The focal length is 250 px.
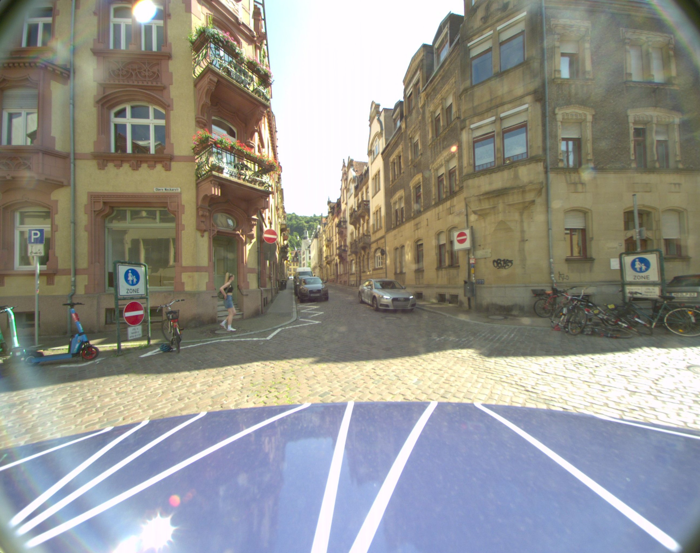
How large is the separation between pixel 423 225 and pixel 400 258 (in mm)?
3721

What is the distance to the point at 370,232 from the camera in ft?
82.6

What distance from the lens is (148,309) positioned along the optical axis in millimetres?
7918

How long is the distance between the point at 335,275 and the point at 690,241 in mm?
39367

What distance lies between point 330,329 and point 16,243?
412 inches

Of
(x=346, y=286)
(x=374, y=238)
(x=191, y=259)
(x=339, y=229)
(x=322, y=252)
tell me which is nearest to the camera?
(x=191, y=259)

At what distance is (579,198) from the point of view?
9.27 m

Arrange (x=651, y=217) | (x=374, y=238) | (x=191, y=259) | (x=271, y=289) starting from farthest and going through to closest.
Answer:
(x=374, y=238), (x=271, y=289), (x=651, y=217), (x=191, y=259)

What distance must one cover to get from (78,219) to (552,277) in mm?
16180

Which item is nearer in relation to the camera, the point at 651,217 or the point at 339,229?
the point at 651,217

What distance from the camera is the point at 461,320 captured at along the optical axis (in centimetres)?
953

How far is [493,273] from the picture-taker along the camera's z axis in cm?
946

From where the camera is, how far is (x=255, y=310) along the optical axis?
9.69 metres

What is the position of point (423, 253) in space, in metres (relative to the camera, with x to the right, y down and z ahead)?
(4.27, -1.51, 14.48)

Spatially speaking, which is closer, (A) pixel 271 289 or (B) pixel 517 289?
(B) pixel 517 289

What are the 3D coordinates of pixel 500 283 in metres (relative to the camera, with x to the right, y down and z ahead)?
(5.64, 0.16, 9.33)

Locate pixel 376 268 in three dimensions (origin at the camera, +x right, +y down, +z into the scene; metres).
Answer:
(2.42, -0.99, 23.34)

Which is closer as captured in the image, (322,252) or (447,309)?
(447,309)

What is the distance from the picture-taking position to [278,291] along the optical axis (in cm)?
2167

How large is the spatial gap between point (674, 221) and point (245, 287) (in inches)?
674

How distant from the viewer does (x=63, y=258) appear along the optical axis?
7.78m

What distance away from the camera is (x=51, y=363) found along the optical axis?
499 cm

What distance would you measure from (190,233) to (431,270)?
11.3 m
